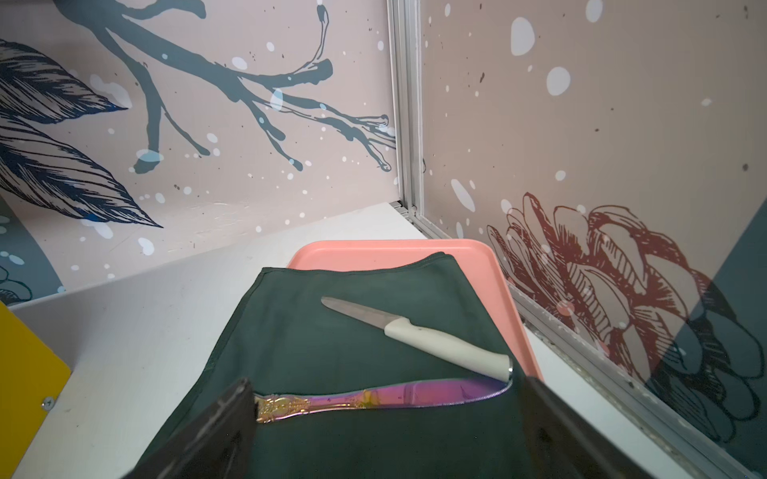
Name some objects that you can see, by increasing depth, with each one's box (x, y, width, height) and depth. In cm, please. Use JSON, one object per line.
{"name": "iridescent purple table knife", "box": [254, 377, 258, 47], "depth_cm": 20.9}
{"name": "white handled knife", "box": [321, 297, 191, 85], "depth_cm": 23.0}
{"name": "dark green cloth", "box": [145, 253, 387, 225], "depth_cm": 26.3}
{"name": "pink plastic tray", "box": [288, 239, 254, 141], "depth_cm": 34.5}

